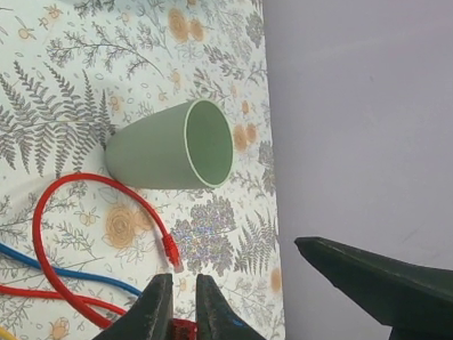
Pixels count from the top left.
* **true distance the green cup seen at <177, 147> to the red plug seen at <181, 329> (cm):** 23
* **the green cup seen at <177, 147> width (real) (cm):** 7
* **length of the green cup seen at <177, 147> (cm):** 12
